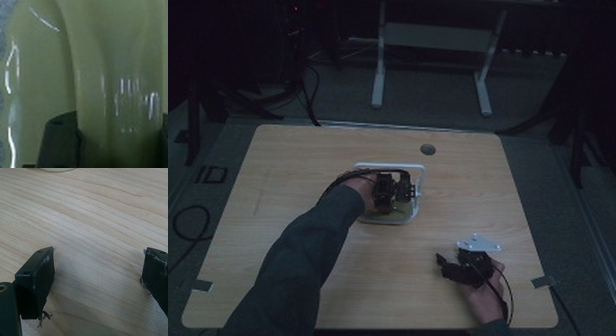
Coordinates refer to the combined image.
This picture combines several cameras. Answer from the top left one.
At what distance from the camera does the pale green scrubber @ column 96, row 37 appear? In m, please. 0.097 m.
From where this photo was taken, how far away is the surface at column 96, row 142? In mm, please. 94 mm.
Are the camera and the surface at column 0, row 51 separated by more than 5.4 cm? Yes.
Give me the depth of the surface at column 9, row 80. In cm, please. 11.3 cm.
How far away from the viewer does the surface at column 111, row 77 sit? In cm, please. 9.5 cm.
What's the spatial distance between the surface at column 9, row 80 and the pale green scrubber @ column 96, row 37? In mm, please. 32 mm.
